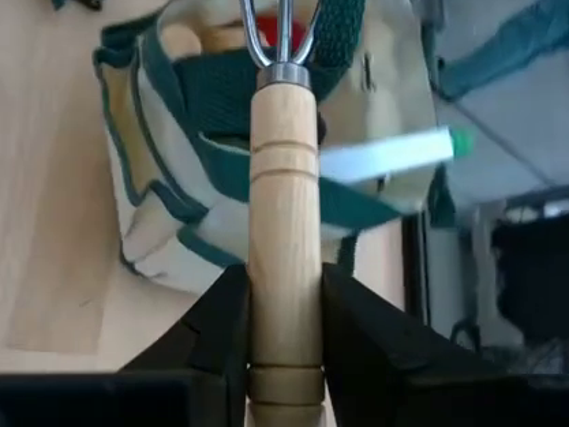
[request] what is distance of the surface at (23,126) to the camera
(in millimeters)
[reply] Looks like 230 mm.
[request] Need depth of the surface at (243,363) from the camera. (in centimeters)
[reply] The depth is 7.6 cm.
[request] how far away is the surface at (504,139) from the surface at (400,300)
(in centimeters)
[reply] They're about 304.8 cm apart.
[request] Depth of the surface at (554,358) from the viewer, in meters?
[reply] It's 2.273 m away.
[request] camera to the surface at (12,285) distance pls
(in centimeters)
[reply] It's 21.1 cm away.
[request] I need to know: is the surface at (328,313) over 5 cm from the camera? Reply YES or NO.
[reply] YES
